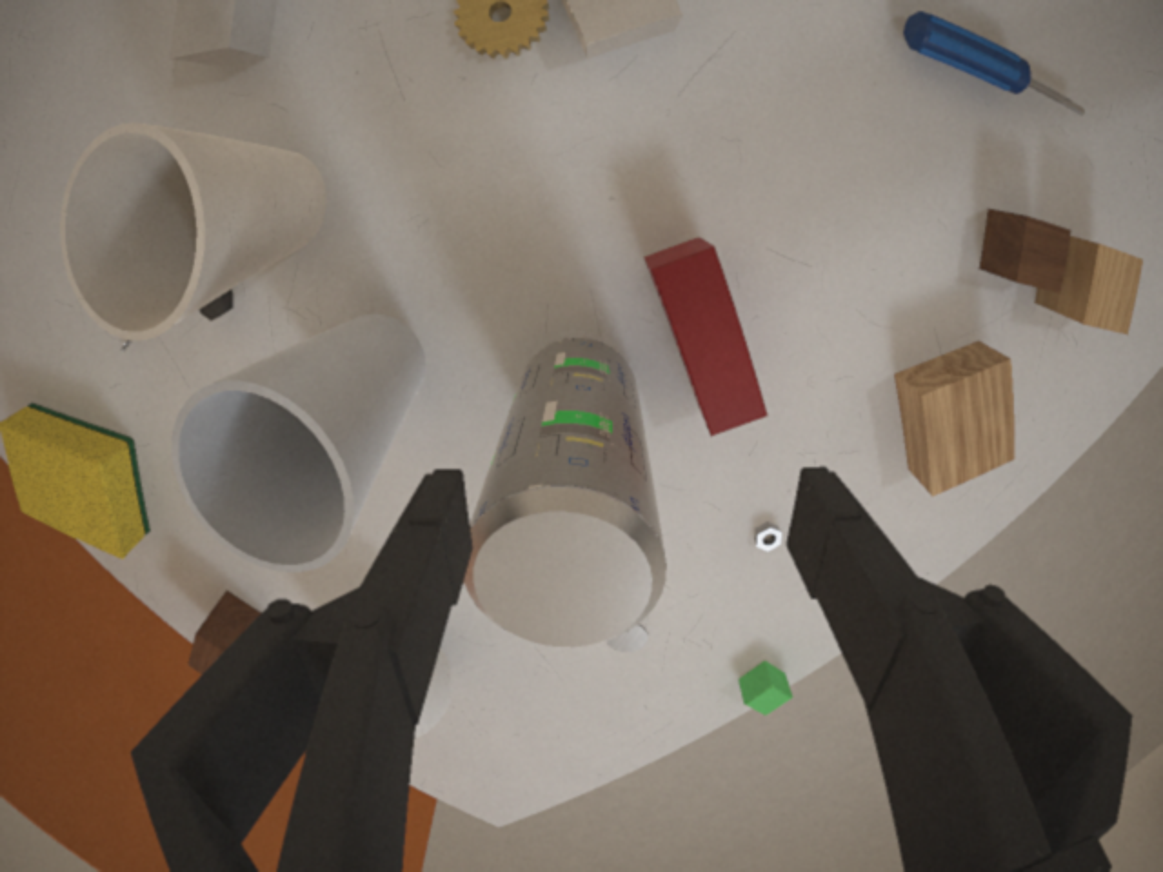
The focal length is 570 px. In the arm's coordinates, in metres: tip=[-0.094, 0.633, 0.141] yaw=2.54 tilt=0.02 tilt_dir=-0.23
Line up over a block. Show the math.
Block: at (707, 333)
Going straight down, the gripper lands at: (616, 341)
Gap right in the picture ≈ 0.033 m
Gap up in the picture ≈ 0.013 m
Picture right, in the arm's axes = (cos(yaw), sin(yaw)) = (cos(2.54), sin(2.54)) = (-0.824, 0.566)
Picture up, in the arm's axes = (-sin(yaw), cos(yaw)) = (-0.566, -0.824)
Move = gap right · picture right + gap up · picture up = 0.033 · (-0.824, 0.566) + 0.013 · (-0.566, -0.824) = (-0.035, 0.008) m
Target = tip + move = (-0.094, 0.633) + (-0.035, 0.008) = (-0.129, 0.641) m
Distance to move = √((-0.035)² + 0.008²) = 0.036 m
Lined up before the move (within 0.02 m)? 0.036 ≥ 0.02, so no
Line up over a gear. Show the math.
Gear: at (500, 33)
Going straight down, the gripper lands at: (616, 341)
Gap right in the picture ≈ -0.046 m
Gap up in the picture ≈ 0.133 m
Picture right, in the arm's axes = (cos(yaw), sin(yaw)) = (cos(2.54), sin(2.54)) = (-0.824, 0.566)
Picture up, in the arm's axes = (-sin(yaw), cos(yaw)) = (-0.566, -0.824)
Move = gap right · picture right + gap up · picture up = -0.046 · (-0.824, 0.566) + 0.133 · (-0.566, -0.824) = (-0.037, -0.136) m
Target = tip + move = (-0.094, 0.633) + (-0.037, -0.136) = (-0.131, 0.497) m
Distance to move = √((-0.037)² + (-0.136)²) = 0.141 m
Lined up before the move (within 0.02 m)? 0.141 ≥ 0.02, so no
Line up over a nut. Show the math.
Nut: at (771, 540)
Going straight down, the gripper lands at: (616, 341)
Gap right in the picture ≈ 0.085 m
Gap up in the picture ≈ -0.106 m
Picture right, in the arm's axes = (cos(yaw), sin(yaw)) = (cos(2.54), sin(2.54)) = (-0.824, 0.566)
Picture up, in the arm's axes = (-sin(yaw), cos(yaw)) = (-0.566, -0.824)
Move = gap right · picture right + gap up · picture up = 0.085 · (-0.824, 0.566) + (-0.106) · (-0.566, -0.824) = (-0.010, 0.135) m
Target = tip + move = (-0.094, 0.633) + (-0.010, 0.135) = (-0.104, 0.768) m
Distance to move = √((-0.010)² + 0.135²) = 0.135 m
Lined up before the move (within 0.02 m)? 0.135 ≥ 0.02, so no
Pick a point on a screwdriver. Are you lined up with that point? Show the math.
Screwdriver: at (974, 57)
Going straight down, the gripper lands at: (616, 341)
Gap right in the picture ≈ 0.154 m
Gap up in the picture ≈ 0.143 m
Picture right, in the arm's axes = (cos(yaw), sin(yaw)) = (cos(2.54), sin(2.54)) = (-0.824, 0.566)
Picture up, in the arm's axes = (-sin(yaw), cos(yaw)) = (-0.566, -0.824)
Move = gap right · picture right + gap up · picture up = 0.154 · (-0.824, 0.566) + 0.143 · (-0.566, -0.824) = (-0.208, -0.031) m
Target = tip + move = (-0.094, 0.633) + (-0.208, -0.031) = (-0.302, 0.602) m
Distance to move = √((-0.208)² + (-0.031)²) = 0.210 m
Lined up (within 0.02 m)? 0.210 ≥ 0.02, so no
